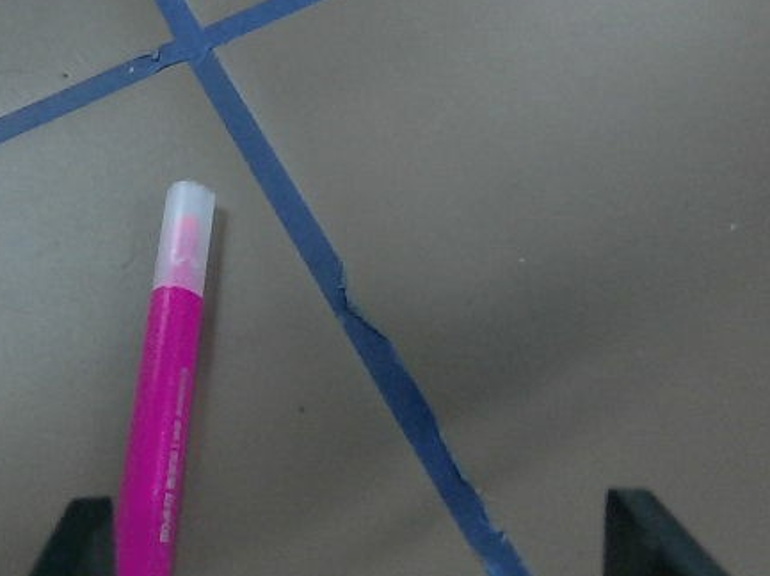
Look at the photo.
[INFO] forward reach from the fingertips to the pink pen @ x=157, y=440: 2.5 inches
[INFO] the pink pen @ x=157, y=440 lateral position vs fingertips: left: 1.9 inches
